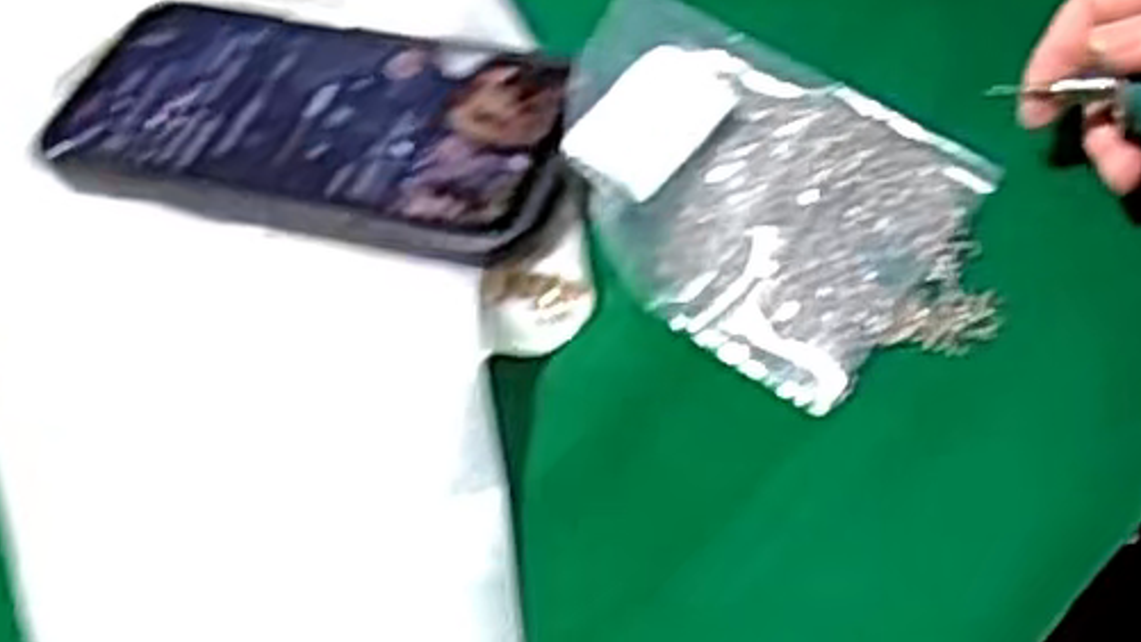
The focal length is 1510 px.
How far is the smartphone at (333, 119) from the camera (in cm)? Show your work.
Edge pixels: (56, 108), (564, 182)
Physical size across the line of sight ≈ 15.8 cm
Apparent size = √((564 − 56)² + (182 − 108)²) = 513 px
Distance from the camera = focal length × physical size / apparent size = 1510 × 15.8 / 513 = 46.5 cm
